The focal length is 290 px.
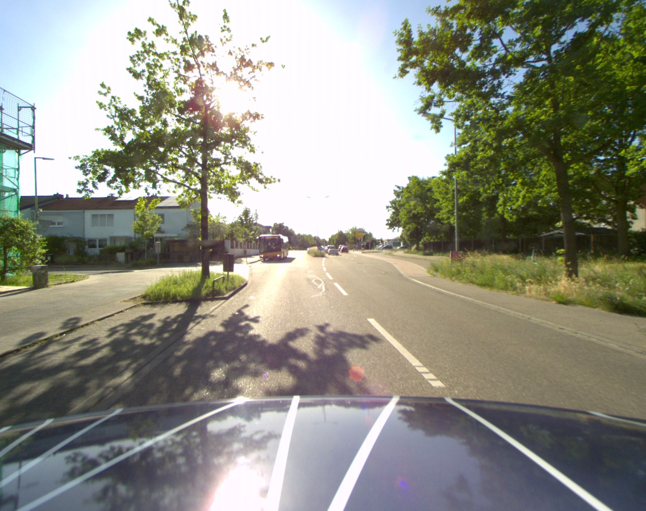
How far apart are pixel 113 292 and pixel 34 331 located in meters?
4.82

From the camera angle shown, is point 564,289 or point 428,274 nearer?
point 564,289

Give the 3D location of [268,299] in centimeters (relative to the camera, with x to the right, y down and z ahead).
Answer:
(-179, 138, 932)

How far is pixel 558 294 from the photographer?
9.05 m

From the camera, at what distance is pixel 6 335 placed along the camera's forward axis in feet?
16.5

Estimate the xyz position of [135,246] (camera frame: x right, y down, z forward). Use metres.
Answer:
(-18.95, -0.88, 27.98)

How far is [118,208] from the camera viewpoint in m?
33.8

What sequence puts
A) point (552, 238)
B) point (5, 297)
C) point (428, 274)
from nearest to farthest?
point (5, 297), point (428, 274), point (552, 238)

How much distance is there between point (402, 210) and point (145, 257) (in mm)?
38729

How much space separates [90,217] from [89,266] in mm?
10900

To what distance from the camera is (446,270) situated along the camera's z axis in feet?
52.1

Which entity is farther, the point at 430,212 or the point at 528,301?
the point at 430,212

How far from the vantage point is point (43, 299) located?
8254 mm

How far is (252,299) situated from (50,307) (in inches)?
212

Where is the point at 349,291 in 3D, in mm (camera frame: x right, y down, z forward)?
(890, 1323, 11012)

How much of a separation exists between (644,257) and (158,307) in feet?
82.9

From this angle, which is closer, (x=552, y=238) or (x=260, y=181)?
(x=260, y=181)

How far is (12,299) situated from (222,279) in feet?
20.8

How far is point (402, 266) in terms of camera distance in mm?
25818

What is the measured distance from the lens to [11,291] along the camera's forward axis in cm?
910

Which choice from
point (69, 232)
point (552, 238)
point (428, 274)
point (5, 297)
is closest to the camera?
point (5, 297)

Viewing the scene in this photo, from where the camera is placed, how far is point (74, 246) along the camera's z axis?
28406mm

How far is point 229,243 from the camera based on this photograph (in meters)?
33.3
